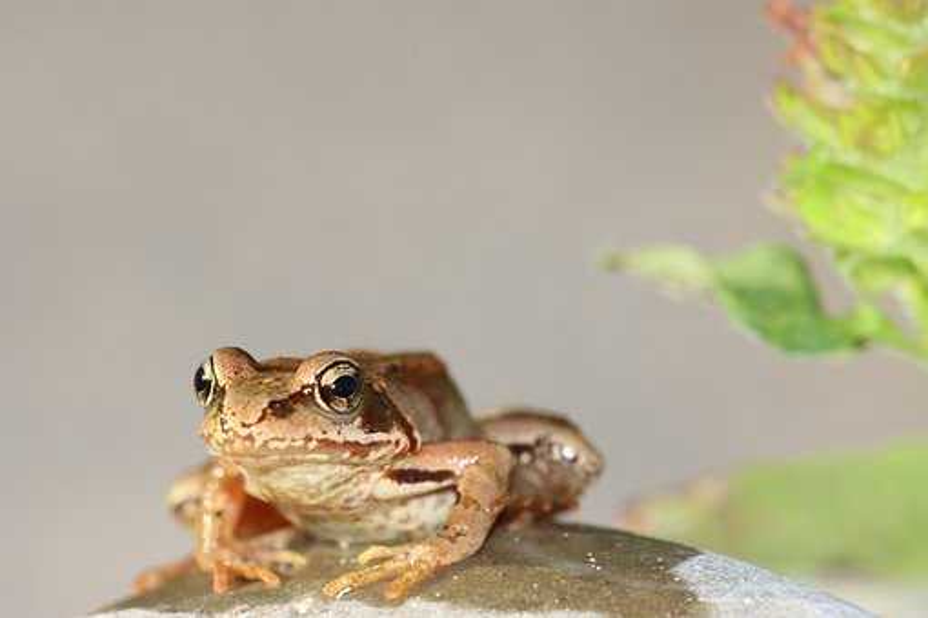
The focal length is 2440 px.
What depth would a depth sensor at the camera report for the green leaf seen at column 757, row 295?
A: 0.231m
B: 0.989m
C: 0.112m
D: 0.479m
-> A
